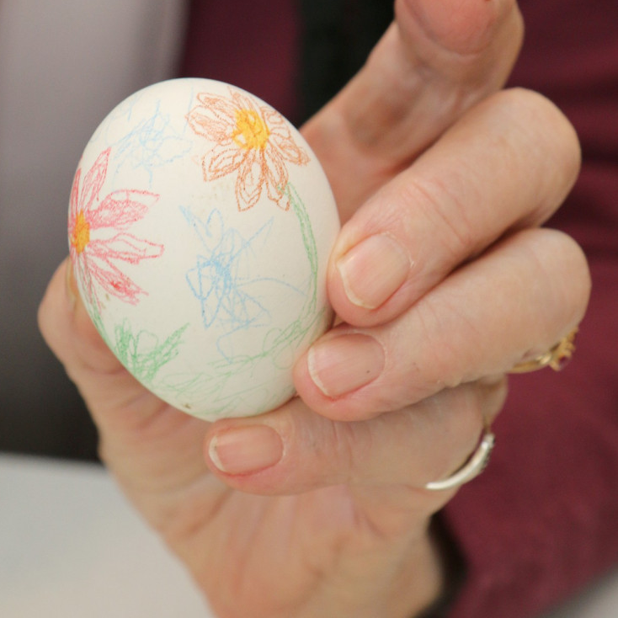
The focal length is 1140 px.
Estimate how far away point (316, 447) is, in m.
0.19
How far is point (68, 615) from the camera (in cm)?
25.5
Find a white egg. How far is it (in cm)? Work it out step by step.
Pixel: (202, 243)
Endpoints: (173, 82), (234, 415)
Apparent span = sqrt((234 - 173)^2 + (415 - 82)^2) = 339 px
Actual span: about 5.6 cm
Depth = focal length * actual span / apparent span = 1140 * 5.6 / 339 = 18.8 cm
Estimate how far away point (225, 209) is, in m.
0.18
